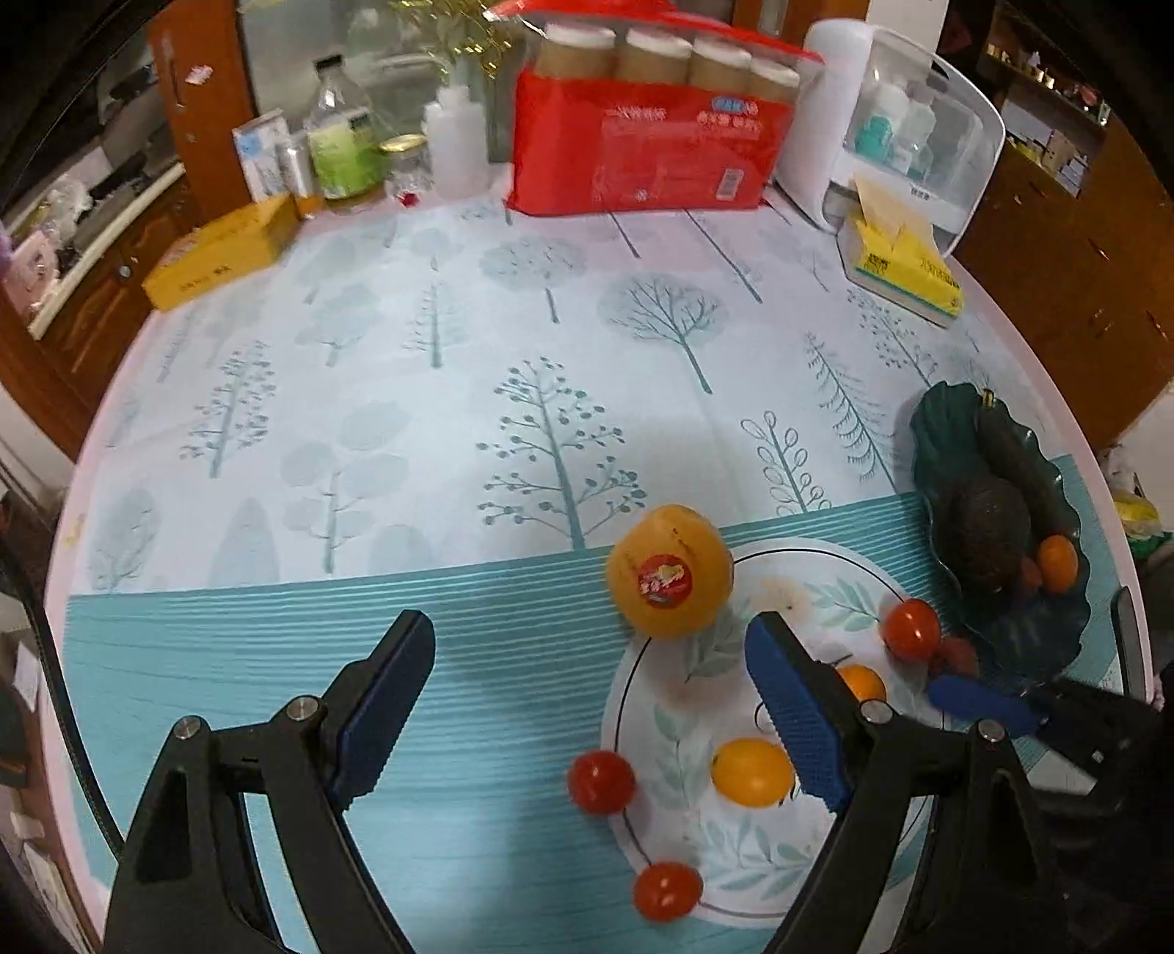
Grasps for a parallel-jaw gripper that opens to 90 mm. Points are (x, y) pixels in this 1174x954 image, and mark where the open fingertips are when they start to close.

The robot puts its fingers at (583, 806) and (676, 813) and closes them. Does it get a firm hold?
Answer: No

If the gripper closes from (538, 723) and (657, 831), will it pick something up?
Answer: Yes

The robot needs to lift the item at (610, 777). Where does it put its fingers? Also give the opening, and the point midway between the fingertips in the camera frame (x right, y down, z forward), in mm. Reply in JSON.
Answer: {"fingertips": [[541, 782], [654, 776]], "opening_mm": 47, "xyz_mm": [6, 117, 160]}

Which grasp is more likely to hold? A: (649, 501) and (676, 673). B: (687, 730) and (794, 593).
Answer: A

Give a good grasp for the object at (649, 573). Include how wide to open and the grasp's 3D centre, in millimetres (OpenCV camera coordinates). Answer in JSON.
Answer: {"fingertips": [[598, 535], [729, 635]], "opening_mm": 71, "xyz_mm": [34, 37, 186]}

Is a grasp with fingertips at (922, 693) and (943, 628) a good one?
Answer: No

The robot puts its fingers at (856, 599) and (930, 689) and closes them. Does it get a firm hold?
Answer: No

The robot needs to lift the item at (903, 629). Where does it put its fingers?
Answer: [[880, 698], [913, 575]]

